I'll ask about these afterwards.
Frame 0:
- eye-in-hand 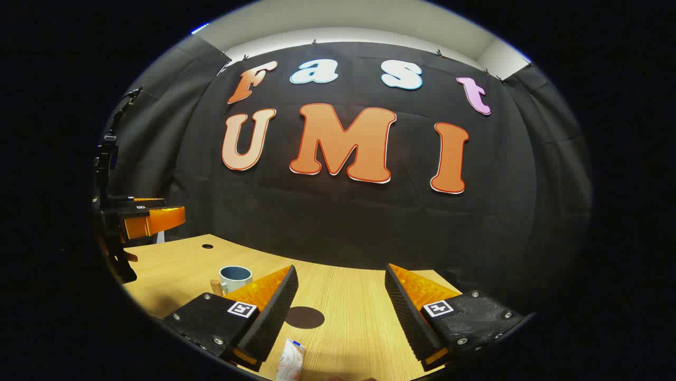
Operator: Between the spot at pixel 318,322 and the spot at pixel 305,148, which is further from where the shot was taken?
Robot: Farther: the spot at pixel 305,148
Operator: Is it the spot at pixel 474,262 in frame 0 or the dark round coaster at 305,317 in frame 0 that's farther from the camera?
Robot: I'd go with the spot at pixel 474,262 in frame 0.
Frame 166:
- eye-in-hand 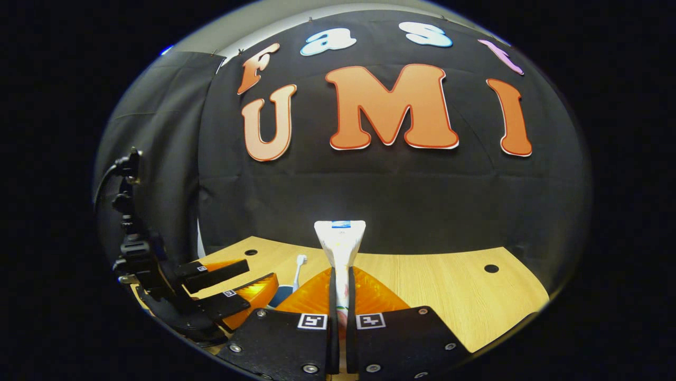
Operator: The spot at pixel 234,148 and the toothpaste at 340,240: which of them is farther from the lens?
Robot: The spot at pixel 234,148 is farther.
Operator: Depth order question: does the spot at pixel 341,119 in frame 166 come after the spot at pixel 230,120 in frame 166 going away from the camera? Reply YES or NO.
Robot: NO
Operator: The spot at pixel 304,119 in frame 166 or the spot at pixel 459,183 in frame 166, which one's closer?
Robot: The spot at pixel 459,183 in frame 166 is closer.
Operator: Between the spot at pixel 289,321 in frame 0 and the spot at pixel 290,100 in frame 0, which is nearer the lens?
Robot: The spot at pixel 289,321 in frame 0 is closer.
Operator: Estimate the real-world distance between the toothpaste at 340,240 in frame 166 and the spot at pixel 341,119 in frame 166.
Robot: 40.5 centimetres
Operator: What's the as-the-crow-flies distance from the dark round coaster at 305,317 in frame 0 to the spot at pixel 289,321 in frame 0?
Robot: ~3.9 centimetres
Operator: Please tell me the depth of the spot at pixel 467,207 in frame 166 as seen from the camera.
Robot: Estimated at 41.0 centimetres.
